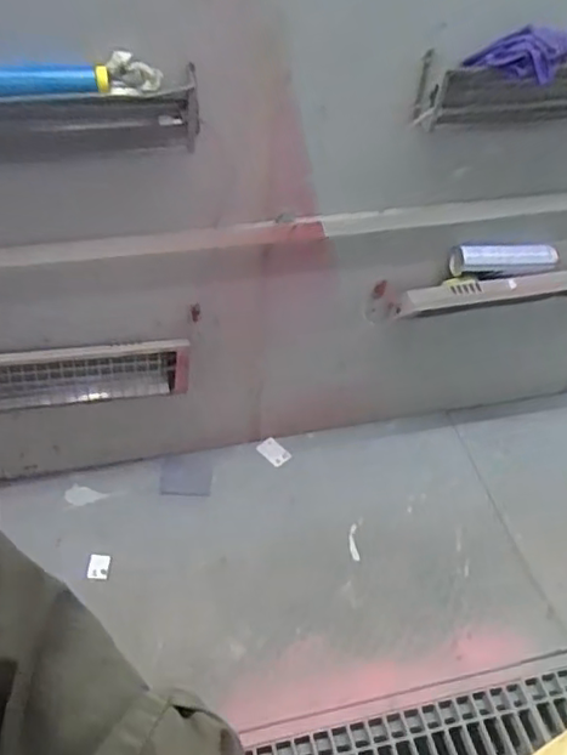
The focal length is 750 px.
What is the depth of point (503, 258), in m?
1.656
